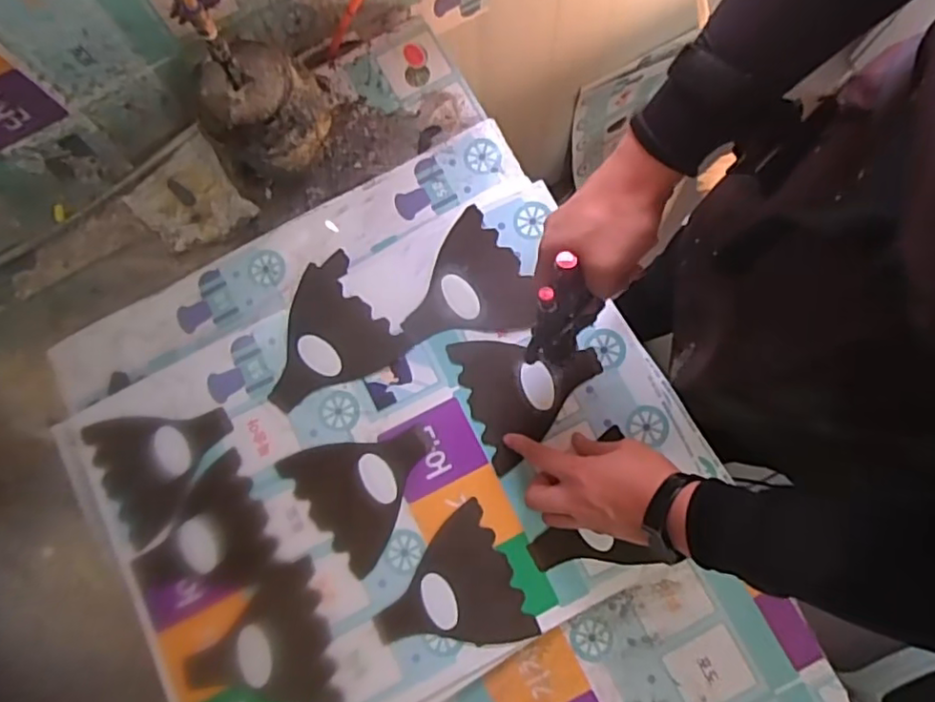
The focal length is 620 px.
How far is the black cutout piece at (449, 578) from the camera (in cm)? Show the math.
Endpoints: (373, 619), (537, 620)
Physical span ≈ 14.8 cm
Span in pixels = sqrt((537 - 373)^2 + (620 - 619)^2) = 164 px
Distance = focal length * physical span / span in pixels = 620 * 14.8 / 164 = 56.0 cm
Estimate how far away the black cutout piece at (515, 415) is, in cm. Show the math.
Endpoints: (450, 361), (599, 361)
Physical span ≈ 14.2 cm
Span in pixels = 599 - 450 = 149 px
Distance = focal length * physical span / span in pixels = 620 * 14.2 / 149 = 59.1 cm
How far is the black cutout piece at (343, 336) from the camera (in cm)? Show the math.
Endpoints: (268, 399), (386, 319)
Physical span ≈ 13.7 cm
Span in pixels = sqrt((386 - 268)^2 + (399 - 319)^2) = 143 px
Distance = focal length * physical span / span in pixels = 620 * 13.7 / 143 = 59.4 cm
